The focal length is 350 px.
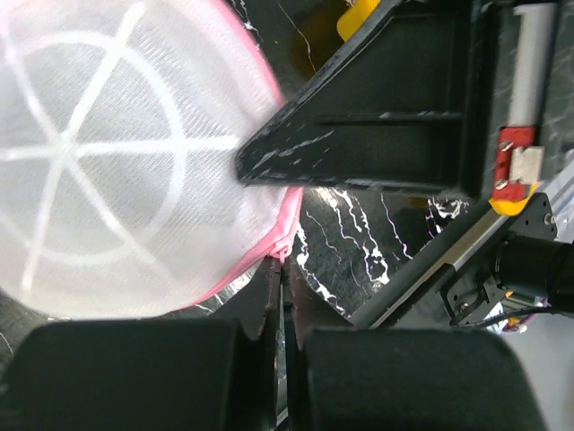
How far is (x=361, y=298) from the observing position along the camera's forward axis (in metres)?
0.333

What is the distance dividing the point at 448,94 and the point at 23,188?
0.153m

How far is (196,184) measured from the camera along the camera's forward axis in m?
0.132

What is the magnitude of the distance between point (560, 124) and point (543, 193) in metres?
0.421

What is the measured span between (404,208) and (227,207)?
252mm

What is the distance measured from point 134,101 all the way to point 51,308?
3.51 inches

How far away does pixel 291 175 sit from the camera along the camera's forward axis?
13.1 centimetres

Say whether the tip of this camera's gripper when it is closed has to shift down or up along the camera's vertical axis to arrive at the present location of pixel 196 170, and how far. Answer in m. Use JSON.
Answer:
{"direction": "up", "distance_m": 0.038}

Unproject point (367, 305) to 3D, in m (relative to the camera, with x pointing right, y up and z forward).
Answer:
(0.076, -0.084, 0.338)

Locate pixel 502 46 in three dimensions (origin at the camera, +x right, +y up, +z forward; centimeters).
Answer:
(5.5, 4.4, 8.8)

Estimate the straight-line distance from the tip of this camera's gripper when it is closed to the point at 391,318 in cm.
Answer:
24.7

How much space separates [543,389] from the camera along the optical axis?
48.2 centimetres

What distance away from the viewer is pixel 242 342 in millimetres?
40

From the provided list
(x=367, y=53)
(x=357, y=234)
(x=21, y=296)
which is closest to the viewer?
(x=367, y=53)

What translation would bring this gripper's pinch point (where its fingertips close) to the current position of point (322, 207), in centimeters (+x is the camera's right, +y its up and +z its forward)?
(3.2, 2.9, 15.6)

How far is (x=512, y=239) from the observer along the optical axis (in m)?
0.394

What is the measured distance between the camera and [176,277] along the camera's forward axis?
139 millimetres

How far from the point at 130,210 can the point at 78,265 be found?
0.031 metres

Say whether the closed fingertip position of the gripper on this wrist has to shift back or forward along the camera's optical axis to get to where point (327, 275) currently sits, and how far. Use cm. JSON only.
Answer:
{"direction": "forward", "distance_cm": 16.5}

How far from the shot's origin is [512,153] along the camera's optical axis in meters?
0.093

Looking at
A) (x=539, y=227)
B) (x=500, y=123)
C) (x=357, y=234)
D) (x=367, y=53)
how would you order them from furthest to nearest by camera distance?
1. (x=539, y=227)
2. (x=357, y=234)
3. (x=367, y=53)
4. (x=500, y=123)

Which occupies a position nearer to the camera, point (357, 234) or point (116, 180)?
point (116, 180)

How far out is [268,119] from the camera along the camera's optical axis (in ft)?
0.464

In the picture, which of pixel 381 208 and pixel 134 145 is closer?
pixel 134 145

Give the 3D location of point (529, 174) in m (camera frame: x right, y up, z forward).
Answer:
(0.064, 0.012, 0.091)

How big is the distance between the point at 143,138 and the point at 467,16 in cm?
11.1

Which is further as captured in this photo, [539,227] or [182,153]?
[539,227]
